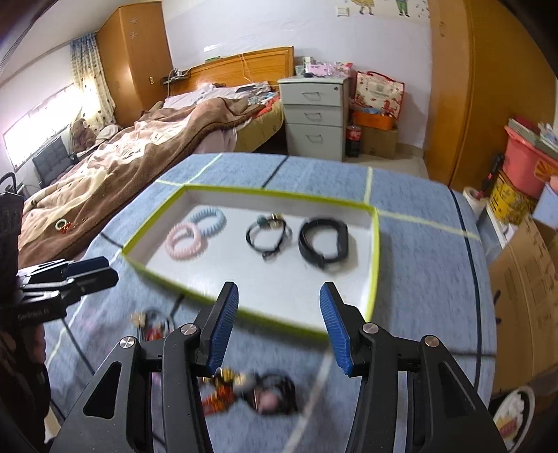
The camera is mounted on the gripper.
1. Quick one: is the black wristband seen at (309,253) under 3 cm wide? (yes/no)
no
